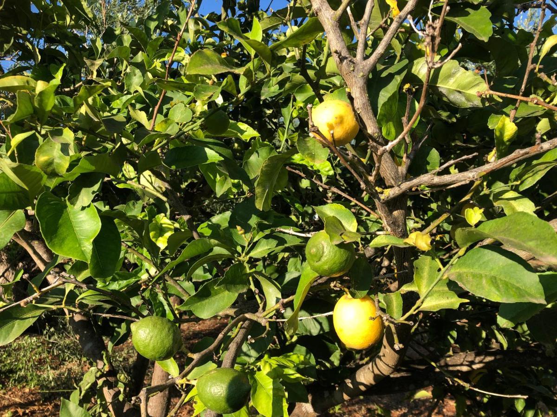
Operator: From the viewpoint of this shot, is the green lemon at x=328, y=255 under 100 cm away?
Options: Yes | No
Robot: Yes
Operator: dist the green citrus fruit at x=156, y=337 to the green lemon at x=328, y=255?
Options: 26.9 cm | 8.9 cm | 15.5 cm
Robot: 26.9 cm
Operator: Pick the nearer of the green citrus fruit at x=156, y=337 and the green leaf at x=496, y=275.
Options: the green citrus fruit | the green leaf
Robot: the green leaf
Operator: Range to point x=527, y=224?
Options: 58.2 cm | 96.3 cm
Robot: 58.2 cm
Operator: Checking: how far is the thin twig at x=334, y=191 from my camera right now?
Options: 153.4 cm | 85.4 cm
Robot: 85.4 cm
